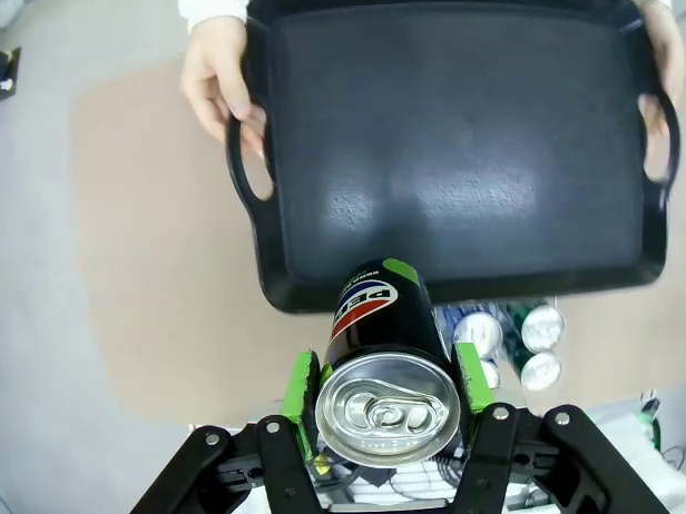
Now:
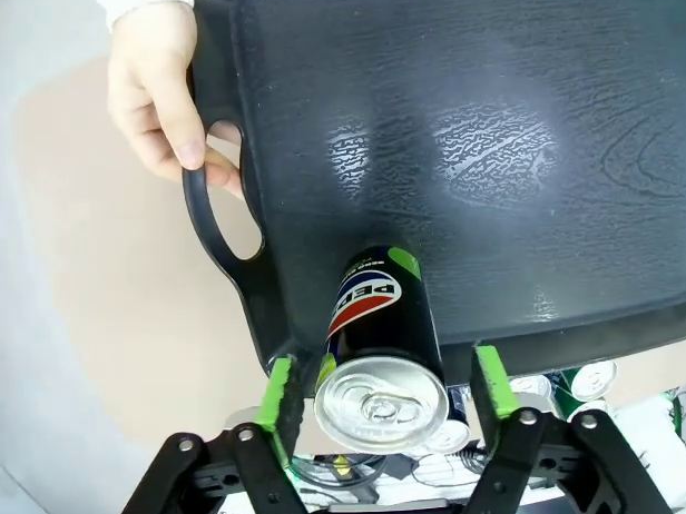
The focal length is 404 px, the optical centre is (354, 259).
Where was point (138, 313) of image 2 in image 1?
[156, 276]
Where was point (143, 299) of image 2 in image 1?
[162, 264]
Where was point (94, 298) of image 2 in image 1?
[118, 262]
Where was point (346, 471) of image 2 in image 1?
[325, 470]
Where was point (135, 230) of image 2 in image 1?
[167, 202]
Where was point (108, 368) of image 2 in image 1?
[117, 331]
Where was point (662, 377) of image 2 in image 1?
[630, 378]
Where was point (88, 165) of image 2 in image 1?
[136, 145]
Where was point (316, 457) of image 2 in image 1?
hidden
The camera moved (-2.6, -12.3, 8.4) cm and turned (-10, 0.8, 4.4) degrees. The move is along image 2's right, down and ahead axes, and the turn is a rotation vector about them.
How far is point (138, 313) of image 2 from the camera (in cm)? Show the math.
In image 1: (156, 276)
Lens distortion: too large to triangulate
Estimated depth ≈ 48.9 cm
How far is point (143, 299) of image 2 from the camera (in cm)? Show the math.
In image 1: (162, 264)
Lens distortion: too large to triangulate
Estimated depth ≈ 48.0 cm
